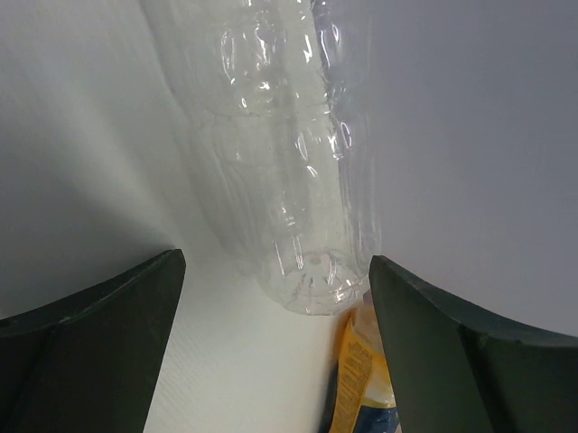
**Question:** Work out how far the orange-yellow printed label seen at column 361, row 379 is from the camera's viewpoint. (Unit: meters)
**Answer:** Approximately 0.263m.

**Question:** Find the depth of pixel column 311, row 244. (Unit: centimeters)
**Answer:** It's roughly 22.4cm from the lens.

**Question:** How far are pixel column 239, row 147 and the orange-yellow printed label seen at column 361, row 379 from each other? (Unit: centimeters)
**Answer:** Close to 19.7cm.

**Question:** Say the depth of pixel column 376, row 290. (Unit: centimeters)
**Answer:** 13.9cm.

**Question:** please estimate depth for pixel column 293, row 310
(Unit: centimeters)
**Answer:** 22.8cm, roughly.

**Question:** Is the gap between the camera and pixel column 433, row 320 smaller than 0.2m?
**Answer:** Yes

